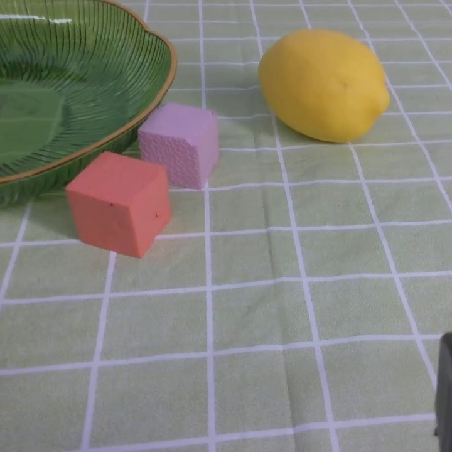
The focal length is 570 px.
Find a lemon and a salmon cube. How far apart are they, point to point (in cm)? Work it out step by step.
Lemon: pixel (324, 84), depth ~ 34.6 cm
Salmon cube: pixel (118, 204), depth ~ 27.5 cm
Gap in the image plane ~ 12.9 cm
Depth gap = 34.6 - 27.5 = 7.1 cm
Total distance = sqrt(gap in the image plane**2 + depth gap**2) = sqrt(12.9**2 + 7.1**2) = 14.7 cm
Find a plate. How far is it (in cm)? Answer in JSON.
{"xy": [75, 82], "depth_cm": 41.9}
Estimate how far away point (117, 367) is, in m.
0.251
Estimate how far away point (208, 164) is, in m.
0.350
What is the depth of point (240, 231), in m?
0.320
